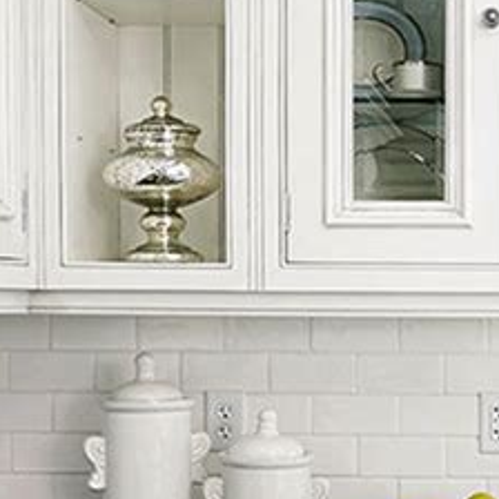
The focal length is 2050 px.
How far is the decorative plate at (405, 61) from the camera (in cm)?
310.2
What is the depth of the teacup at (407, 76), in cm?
309.6
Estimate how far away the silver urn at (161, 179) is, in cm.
315.0
